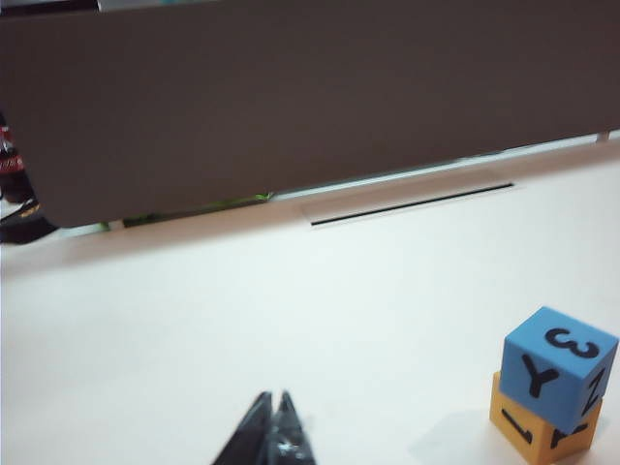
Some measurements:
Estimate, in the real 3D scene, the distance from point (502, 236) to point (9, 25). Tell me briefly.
Around 73.4 cm.
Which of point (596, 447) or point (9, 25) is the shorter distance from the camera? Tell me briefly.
Closer: point (596, 447)
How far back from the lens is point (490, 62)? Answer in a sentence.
Point (490, 62) sits about 78.3 cm away.
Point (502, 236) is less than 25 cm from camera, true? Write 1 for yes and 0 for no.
0
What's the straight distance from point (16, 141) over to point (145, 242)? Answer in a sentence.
The distance is about 23.7 cm.
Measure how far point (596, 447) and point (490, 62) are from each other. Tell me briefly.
66.0 cm or so.
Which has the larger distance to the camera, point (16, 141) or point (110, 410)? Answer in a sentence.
Point (16, 141) is the farther one.
